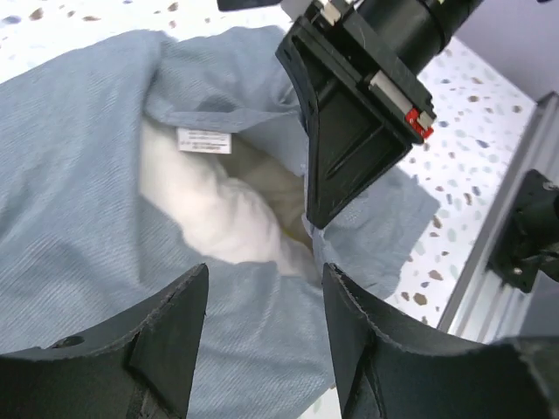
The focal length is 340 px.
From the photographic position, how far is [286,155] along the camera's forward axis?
331 mm

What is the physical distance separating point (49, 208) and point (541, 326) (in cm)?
57.8

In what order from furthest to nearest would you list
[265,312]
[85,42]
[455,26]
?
[85,42]
[265,312]
[455,26]

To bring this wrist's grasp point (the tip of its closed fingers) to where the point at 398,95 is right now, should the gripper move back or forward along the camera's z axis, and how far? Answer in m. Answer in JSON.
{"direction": "forward", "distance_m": 0.042}

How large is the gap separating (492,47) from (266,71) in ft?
1.622

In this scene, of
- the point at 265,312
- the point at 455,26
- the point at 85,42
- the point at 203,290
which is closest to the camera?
the point at 203,290

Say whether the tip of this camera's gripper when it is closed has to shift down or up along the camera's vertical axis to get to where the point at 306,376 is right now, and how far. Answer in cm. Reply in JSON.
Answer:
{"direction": "down", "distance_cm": 10.4}

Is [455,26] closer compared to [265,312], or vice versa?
[455,26]

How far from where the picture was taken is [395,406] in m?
0.061

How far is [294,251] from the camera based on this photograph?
1.018ft

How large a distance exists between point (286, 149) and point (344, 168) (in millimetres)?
121

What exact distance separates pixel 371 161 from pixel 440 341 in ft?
0.539

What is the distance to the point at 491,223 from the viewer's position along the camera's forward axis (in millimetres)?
486

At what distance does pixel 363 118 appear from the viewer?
210 mm

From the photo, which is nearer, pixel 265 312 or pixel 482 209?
pixel 265 312

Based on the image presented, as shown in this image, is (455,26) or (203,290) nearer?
(203,290)

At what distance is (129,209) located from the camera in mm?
263

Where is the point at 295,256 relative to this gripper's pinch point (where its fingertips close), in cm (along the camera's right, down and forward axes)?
(1.8, 1.5, 16.0)

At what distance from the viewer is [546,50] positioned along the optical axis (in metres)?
0.574

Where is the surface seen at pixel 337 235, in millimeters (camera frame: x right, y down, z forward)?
(61, 26, 394)

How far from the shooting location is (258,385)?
25.7 centimetres

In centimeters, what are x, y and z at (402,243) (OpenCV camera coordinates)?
(15.1, 4.0, 43.8)

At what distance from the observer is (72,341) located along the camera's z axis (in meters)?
0.073

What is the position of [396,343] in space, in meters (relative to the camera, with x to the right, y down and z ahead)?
(0.022, 0.026, 0.067)

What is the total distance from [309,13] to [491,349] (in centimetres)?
18.7

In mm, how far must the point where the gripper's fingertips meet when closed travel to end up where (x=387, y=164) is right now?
113

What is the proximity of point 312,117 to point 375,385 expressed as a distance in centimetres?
16.6
